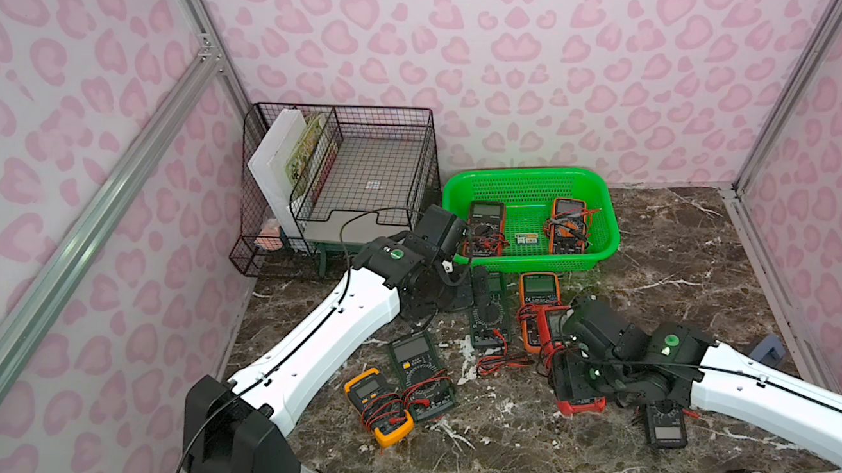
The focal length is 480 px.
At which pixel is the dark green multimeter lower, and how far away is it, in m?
(422, 367), 0.893 m
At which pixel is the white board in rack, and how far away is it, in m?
(269, 164), 0.906 m
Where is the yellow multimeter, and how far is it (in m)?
(381, 410), 0.826 m
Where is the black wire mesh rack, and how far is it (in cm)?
(316, 174), 98.4 cm
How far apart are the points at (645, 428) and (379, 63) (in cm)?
87.4
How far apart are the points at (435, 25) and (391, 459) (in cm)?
81.2
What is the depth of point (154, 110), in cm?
81.0
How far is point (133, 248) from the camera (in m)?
0.769
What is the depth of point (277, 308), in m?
1.020
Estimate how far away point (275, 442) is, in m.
0.417
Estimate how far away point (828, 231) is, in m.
0.976
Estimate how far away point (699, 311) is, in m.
1.006
